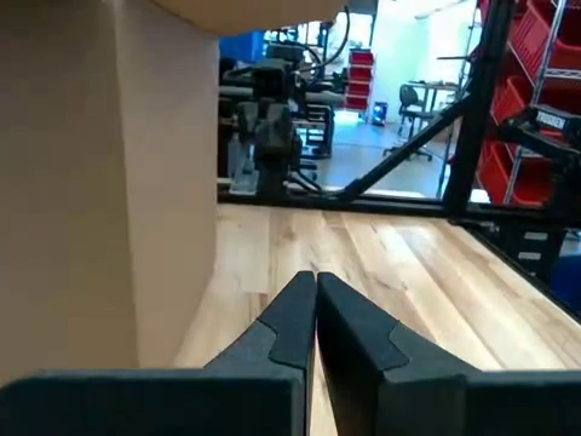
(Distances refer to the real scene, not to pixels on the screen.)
The distance of the spot at pixel 280,212 from the spot at pixel 294,191 is about 72 millimetres.
Along the camera's viewing axis, the spot at pixel 113,286 is 229 millimetres out.
The spot at pixel 361,407 lies at roughly 67 millimetres from the camera.
